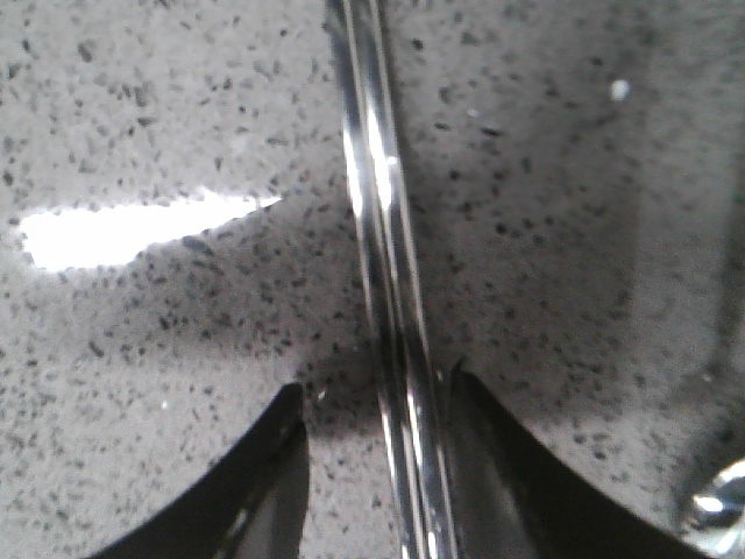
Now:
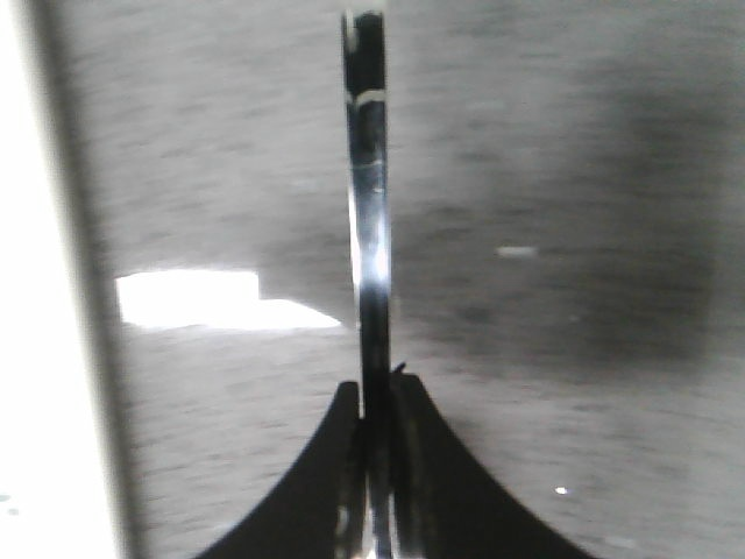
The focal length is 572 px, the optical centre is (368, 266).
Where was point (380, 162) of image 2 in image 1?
moved
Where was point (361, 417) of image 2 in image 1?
on the gripper
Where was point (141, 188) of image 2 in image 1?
out of view
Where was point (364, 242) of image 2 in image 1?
moved
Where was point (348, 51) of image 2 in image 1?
moved
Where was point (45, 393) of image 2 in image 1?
out of view
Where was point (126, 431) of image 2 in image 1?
out of view
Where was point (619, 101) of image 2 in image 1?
out of view
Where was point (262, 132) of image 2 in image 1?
out of view
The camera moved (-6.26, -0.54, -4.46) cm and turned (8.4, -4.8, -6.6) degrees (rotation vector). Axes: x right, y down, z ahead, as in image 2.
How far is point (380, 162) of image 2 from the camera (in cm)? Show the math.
Same point in image 1: it moved, so can't triangulate
Depth ≈ 8.6 cm
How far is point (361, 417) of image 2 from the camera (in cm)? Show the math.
Same point in image 1: it moves with the camera, so can't triangulate
Depth ≈ 9.8 cm
